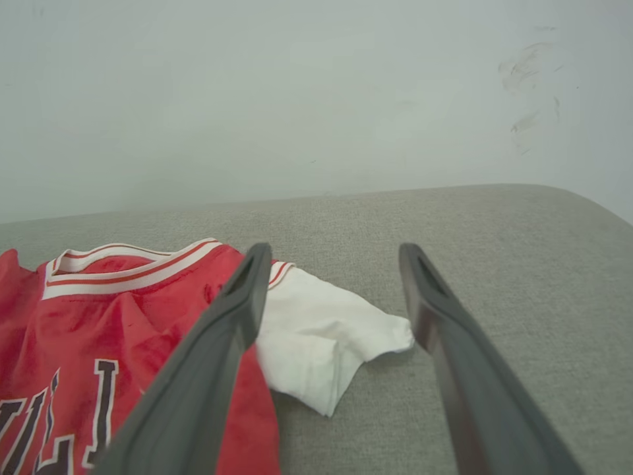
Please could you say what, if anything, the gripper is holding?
The gripper doesn't appear to be holding anything, as its two fingers are open with a gap between them.
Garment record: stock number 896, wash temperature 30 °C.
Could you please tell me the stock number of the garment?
Stock number 896.
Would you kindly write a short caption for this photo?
A robot gripper reaches over a grey surface where a piece of clothing lies in front of a plain wall.
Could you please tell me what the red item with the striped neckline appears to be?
It appears to be a jersey or similar sports-style shirt.
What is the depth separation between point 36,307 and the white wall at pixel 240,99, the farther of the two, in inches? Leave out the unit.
10.8
